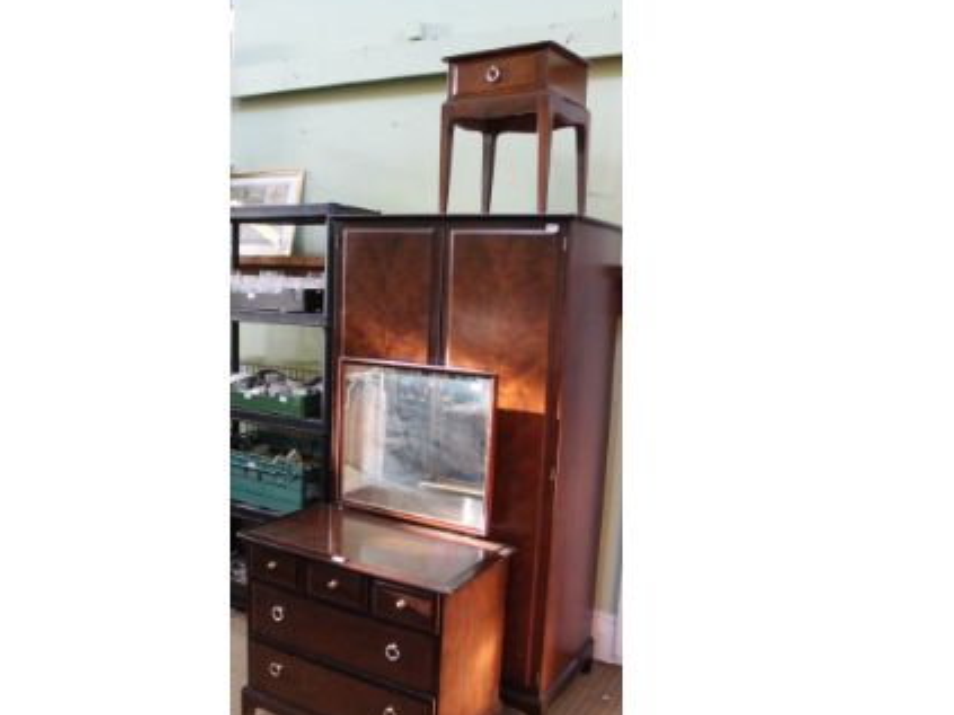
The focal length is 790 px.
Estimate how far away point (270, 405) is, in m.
2.93
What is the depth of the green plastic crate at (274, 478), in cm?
296.7
